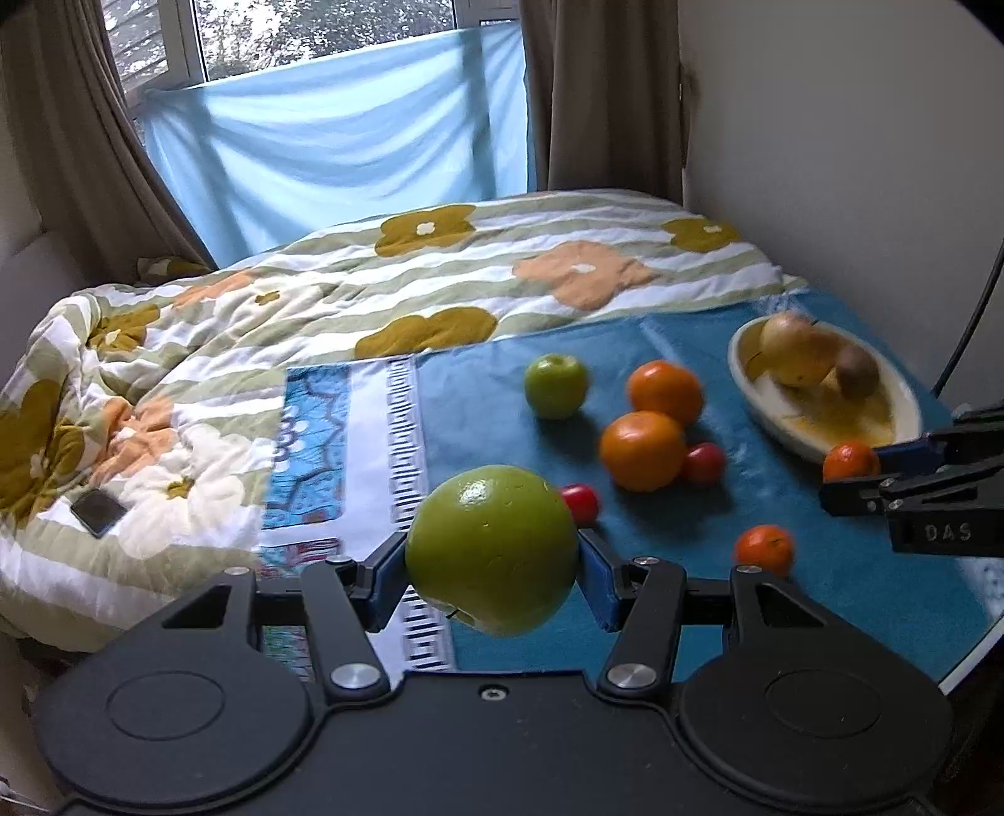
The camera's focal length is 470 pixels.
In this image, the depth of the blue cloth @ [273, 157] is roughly 122.2 cm.
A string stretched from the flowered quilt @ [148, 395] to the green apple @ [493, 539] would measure 99.6 cm.
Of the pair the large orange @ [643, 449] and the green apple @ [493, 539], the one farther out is the large orange.
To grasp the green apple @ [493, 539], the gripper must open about 4.8 cm.
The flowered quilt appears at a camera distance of 79.0 cm.
